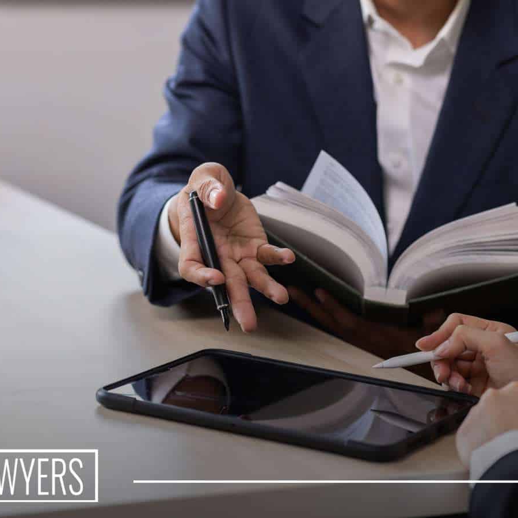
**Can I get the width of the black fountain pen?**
0.013 m

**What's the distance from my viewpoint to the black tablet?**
1.028 m

